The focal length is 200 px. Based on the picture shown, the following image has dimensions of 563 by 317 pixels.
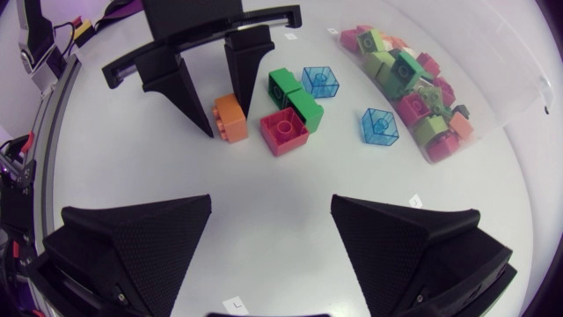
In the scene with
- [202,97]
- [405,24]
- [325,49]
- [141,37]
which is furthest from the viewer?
[141,37]

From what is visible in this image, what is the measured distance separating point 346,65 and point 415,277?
10.51 inches

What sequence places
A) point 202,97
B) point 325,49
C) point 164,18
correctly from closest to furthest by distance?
point 164,18, point 202,97, point 325,49

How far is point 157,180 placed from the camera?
164 millimetres

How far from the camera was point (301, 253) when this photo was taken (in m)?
0.144

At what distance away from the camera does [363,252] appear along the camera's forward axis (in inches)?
2.78

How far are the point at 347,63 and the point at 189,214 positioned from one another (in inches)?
10.54

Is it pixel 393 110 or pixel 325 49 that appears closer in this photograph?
pixel 393 110

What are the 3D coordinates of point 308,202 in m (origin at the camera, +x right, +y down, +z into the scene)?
(0.029, 0.046, 0.163)

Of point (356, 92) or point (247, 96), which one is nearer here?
point (247, 96)

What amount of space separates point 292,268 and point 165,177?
0.137 metres

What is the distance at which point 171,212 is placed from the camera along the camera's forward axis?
6.3 cm

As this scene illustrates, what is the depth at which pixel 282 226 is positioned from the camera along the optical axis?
15.3 cm

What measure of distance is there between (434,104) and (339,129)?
0.358 feet

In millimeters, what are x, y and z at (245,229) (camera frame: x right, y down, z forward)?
(-22, 65, 151)

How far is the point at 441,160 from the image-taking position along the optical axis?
169mm

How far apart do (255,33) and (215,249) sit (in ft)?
0.553

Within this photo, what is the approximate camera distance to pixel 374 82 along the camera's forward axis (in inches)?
9.15

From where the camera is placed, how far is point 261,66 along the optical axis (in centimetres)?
23.7

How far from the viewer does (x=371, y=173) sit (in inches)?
6.98

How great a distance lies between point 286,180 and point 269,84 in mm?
99

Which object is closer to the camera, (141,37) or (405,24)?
(405,24)

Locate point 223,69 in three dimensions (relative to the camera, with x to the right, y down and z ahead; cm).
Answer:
(-6.4, -10.0, 23.3)
